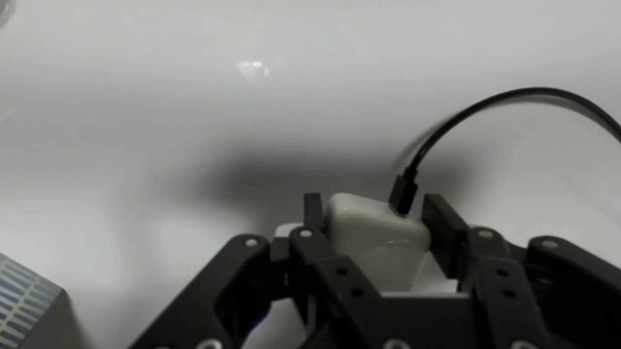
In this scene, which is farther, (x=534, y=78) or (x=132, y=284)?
(x=132, y=284)

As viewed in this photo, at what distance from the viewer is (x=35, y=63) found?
0.166m

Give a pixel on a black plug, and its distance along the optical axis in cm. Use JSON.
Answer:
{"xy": [402, 195], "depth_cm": 16.7}

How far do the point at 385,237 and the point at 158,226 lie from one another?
0.451 feet

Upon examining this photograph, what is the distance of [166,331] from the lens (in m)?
0.081

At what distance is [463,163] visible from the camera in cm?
20.9

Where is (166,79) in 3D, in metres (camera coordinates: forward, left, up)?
(0.173, 0.070, 0.048)

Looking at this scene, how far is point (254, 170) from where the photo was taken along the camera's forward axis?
201 millimetres

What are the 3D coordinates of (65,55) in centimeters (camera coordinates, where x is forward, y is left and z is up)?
(16.5, 11.4, 5.6)

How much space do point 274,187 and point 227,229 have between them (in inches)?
1.64

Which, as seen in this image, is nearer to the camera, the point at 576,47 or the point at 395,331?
the point at 395,331

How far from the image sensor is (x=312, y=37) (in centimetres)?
16.9

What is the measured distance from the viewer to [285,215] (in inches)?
8.54

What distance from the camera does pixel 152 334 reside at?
0.080m

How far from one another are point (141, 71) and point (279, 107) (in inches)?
2.67

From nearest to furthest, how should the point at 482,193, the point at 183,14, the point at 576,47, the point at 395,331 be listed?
the point at 395,331
the point at 183,14
the point at 576,47
the point at 482,193

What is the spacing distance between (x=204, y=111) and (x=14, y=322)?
162mm

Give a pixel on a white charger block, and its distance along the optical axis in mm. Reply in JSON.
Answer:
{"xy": [376, 242], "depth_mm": 159}

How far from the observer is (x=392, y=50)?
0.573 ft
